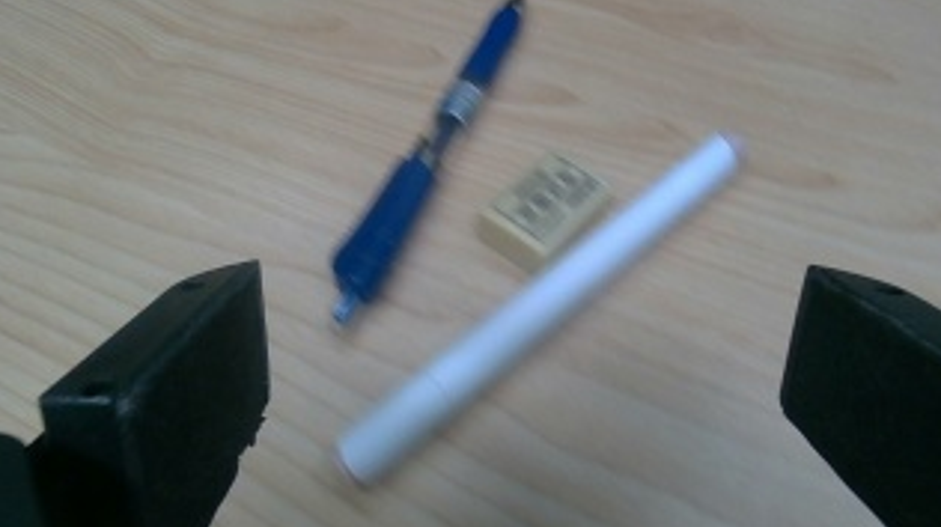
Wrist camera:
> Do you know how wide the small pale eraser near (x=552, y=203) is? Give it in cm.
approx. 2.3 centimeters
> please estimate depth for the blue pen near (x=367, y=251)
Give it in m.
approx. 0.171 meters
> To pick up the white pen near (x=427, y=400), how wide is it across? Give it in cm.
approx. 1.2 centimeters
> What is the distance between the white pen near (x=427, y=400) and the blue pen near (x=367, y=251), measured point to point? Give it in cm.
approx. 4.6 centimeters
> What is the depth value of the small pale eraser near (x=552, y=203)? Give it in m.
approx. 0.175 meters
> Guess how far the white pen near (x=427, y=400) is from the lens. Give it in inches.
approx. 5.7 inches
